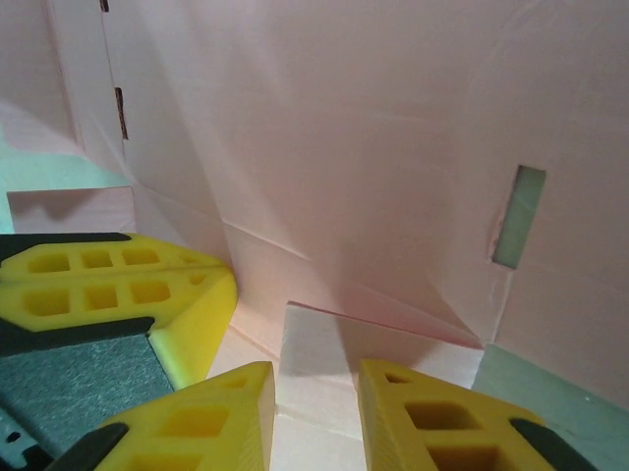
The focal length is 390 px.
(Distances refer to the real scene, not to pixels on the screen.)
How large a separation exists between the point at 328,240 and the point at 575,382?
62mm

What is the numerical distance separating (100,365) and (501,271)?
0.094 m

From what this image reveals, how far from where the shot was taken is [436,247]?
8.5 centimetres

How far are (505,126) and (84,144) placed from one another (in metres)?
0.191

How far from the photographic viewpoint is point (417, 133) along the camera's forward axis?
81 millimetres

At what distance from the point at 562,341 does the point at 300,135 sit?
0.074 m

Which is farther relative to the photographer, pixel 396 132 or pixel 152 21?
pixel 152 21

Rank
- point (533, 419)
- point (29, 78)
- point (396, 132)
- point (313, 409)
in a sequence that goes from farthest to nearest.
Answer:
point (29, 78), point (313, 409), point (396, 132), point (533, 419)

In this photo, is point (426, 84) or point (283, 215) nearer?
point (426, 84)

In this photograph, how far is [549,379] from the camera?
7.7 centimetres

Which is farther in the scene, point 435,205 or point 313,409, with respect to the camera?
point 313,409

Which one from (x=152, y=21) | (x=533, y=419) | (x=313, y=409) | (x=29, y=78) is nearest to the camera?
(x=533, y=419)

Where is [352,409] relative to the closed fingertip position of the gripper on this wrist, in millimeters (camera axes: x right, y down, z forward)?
(10, 11, 9)

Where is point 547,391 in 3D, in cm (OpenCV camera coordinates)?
(4.8, 3.1, 7.8)

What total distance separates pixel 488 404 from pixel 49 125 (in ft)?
0.794

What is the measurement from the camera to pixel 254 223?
0.401 feet

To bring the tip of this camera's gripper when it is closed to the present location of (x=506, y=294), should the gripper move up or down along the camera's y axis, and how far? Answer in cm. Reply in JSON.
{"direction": "up", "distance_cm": 2.3}

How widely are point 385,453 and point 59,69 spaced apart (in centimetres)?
21.3

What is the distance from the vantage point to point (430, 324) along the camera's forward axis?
91 mm

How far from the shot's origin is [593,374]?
72 millimetres

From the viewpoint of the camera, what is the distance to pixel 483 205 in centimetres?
7.6

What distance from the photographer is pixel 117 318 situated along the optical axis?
98 mm

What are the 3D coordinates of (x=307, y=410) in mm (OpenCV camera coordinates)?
(-1, 48, 107)

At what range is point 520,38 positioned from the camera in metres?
0.065

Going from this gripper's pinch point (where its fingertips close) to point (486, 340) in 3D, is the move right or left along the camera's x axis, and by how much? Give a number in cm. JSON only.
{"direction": "right", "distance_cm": 3.7}

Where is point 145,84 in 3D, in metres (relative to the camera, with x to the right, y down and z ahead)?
(-0.060, -0.055, 0.140)

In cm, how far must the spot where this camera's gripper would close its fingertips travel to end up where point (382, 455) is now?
2.8
